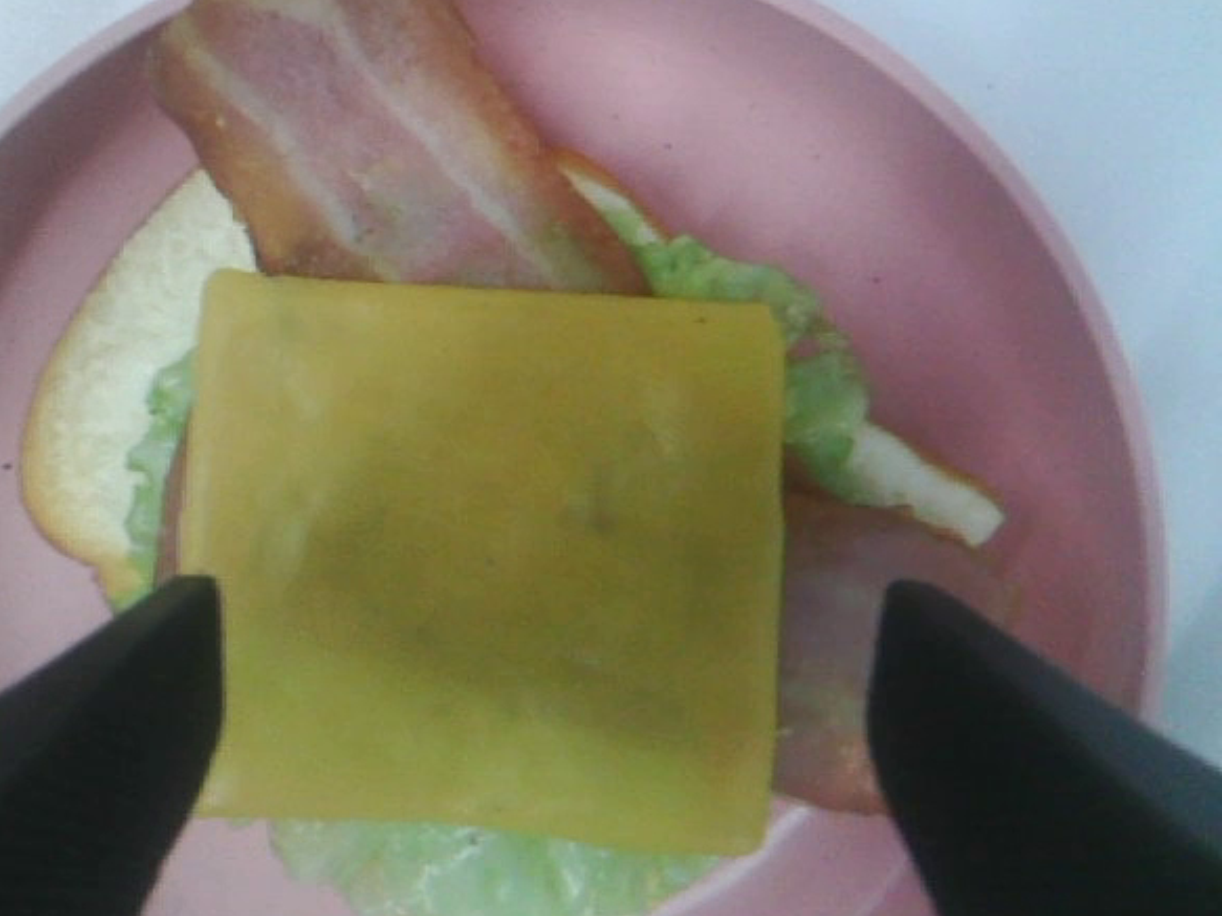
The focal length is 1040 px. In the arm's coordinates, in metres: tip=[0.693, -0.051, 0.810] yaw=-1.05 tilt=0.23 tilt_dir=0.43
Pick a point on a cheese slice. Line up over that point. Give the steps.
Cheese slice: at (483, 512)
Going straight down, the gripper lands at: (545, 582)
Gap right in the picture ≈ -0.008 m
Gap up in the picture ≈ 0.010 m
Picture right, in the arm's axes = (cos(yaw), sin(yaw)) = (cos(-1.05), sin(-1.05)) = (0.498, -0.867)
Picture up, in the arm's axes = (-sin(yaw), cos(yaw)) = (0.867, 0.498)
Move = gap right * picture right + gap up * picture up = -0.008 * (0.498, -0.867) + 0.010 * (0.867, 0.498) = (0.005, 0.012) m
Goal = tip + move = (0.693, -0.051) + (0.005, 0.012) = (0.698, -0.039) m
Length of the move = sqrt(0.005^2 + 0.012^2) = 0.013 m
Lined up already (within 0.02 m)? 0.013 < 0.02, so yes
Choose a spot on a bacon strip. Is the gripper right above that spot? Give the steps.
Bacon strip: at (325, 82)
Going straight down, the gripper lands at: (545, 582)
Gap right in the picture ≈ -0.031 m
Gap up in the picture ≈ 0.069 m
Picture right, in the arm's axes = (cos(yaw), sin(yaw)) = (cos(-1.05), sin(-1.05)) = (0.498, -0.867)
Picture up, in the arm's axes = (-sin(yaw), cos(yaw)) = (0.867, 0.498)
Move = gap right * picture right + gap up * picture up = -0.031 * (0.498, -0.867) + 0.069 * (0.867, 0.498) = (0.044, 0.061) m
Goal = tip + move = (0.693, -0.051) + (0.044, 0.061) = (0.737, 0.010) m
Length of the move = sqrt(0.044^2 + 0.061^2) = 0.075 m
Lined up (within 0.02 m)? 0.075 >= 0.02, so no
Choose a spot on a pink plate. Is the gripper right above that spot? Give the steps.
Pink plate: at (757, 120)
Going straight down, the gripper lands at: (545, 582)
Gap right in the picture ≈ 0.037 m
Gap up in the picture ≈ 0.068 m
Picture right, in the arm's axes = (cos(yaw), sin(yaw)) = (cos(-1.05), sin(-1.05)) = (0.498, -0.867)
Picture up, in the arm's axes = (-sin(yaw), cos(yaw)) = (0.867, 0.498)
Move = gap right * picture right + gap up * picture up = 0.037 * (0.498, -0.867) + 0.068 * (0.867, 0.498) = (0.077, 0.002) m
Goal = tip + move = (0.693, -0.051) + (0.077, 0.002) = (0.770, -0.049) m
Length of the move = sqrt(0.077^2 + 0.002^2) = 0.077 m
Lined up (within 0.02 m)? 0.077 >= 0.02, so no
